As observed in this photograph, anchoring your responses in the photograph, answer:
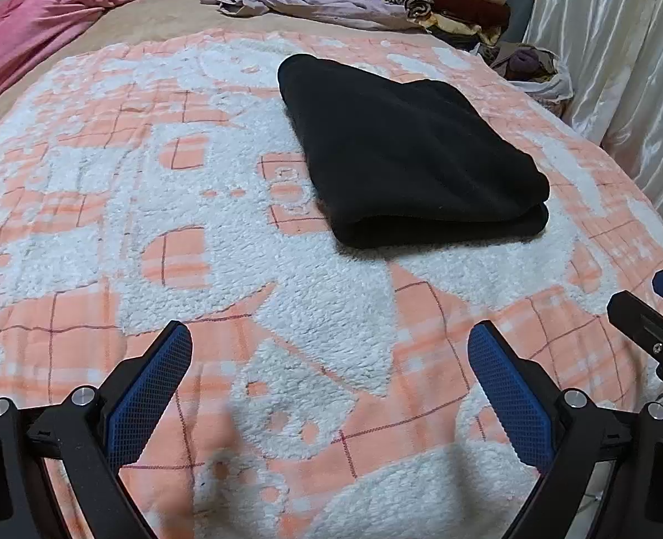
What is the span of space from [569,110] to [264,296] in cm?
170.5

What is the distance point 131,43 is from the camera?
500 mm

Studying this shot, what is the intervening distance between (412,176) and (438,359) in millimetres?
118

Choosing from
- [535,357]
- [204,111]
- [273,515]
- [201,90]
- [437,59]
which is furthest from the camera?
[437,59]

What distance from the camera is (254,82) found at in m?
0.384

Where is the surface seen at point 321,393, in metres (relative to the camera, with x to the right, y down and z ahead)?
(-0.005, 0.063, 0.166)

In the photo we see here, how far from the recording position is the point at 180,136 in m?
0.283

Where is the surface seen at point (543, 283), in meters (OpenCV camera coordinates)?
(0.169, 0.015, 0.235)

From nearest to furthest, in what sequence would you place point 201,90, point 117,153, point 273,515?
point 273,515, point 117,153, point 201,90

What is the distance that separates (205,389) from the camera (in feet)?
0.505

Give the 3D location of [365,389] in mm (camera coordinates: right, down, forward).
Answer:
(18, 63, 172)

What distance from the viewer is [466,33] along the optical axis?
4.490ft

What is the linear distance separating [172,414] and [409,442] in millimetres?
118

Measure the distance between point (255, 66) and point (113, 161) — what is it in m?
0.274

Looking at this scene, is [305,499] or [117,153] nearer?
[305,499]

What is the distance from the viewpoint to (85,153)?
9.85 inches

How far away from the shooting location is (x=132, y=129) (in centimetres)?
28.1

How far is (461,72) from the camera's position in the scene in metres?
0.567

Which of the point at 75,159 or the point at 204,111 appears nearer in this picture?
the point at 75,159

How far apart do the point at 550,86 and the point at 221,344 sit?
1.677 meters

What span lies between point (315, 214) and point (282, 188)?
0.123 feet

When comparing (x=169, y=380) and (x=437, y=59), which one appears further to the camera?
(x=437, y=59)

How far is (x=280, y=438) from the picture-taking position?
15.0 cm
